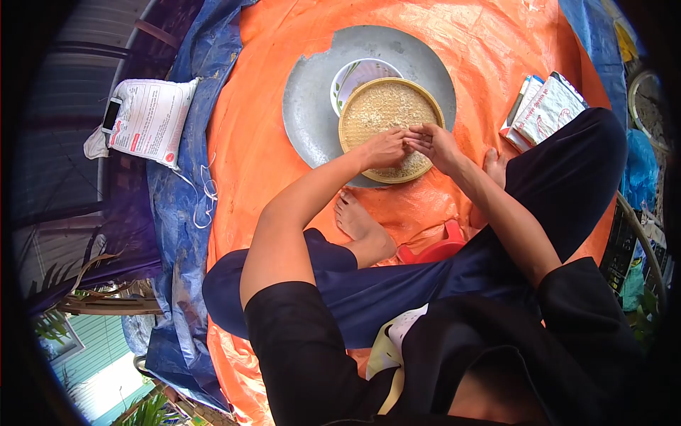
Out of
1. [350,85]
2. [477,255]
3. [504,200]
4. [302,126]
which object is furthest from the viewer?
[302,126]

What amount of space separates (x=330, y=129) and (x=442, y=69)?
377 millimetres

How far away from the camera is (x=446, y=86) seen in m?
0.49

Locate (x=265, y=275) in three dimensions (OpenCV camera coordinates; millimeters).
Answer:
(-86, 73, 208)

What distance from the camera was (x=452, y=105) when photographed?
0.50 m

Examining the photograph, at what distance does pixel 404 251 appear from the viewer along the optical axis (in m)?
0.60

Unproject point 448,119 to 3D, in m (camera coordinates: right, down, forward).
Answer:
(0.275, -0.237, 0.520)

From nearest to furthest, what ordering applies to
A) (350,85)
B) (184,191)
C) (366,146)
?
1. (366,146)
2. (350,85)
3. (184,191)

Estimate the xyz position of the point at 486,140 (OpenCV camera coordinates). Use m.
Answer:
(0.408, -0.192, 0.529)

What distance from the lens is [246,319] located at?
0.591 ft

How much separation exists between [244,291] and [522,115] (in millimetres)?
726

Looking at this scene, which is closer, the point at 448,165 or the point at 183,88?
the point at 448,165

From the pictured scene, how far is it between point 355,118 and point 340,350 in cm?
50.2

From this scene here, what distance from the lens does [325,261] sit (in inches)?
14.22

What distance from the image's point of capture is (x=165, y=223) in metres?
0.80

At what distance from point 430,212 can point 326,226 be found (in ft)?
1.01

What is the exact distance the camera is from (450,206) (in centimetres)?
59.2

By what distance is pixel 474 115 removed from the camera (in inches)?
20.48

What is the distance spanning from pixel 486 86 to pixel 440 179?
0.32 metres

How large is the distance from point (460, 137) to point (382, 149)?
10.41 inches

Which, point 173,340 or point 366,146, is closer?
point 366,146

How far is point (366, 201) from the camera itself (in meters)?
0.63

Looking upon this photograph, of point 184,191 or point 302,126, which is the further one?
point 184,191
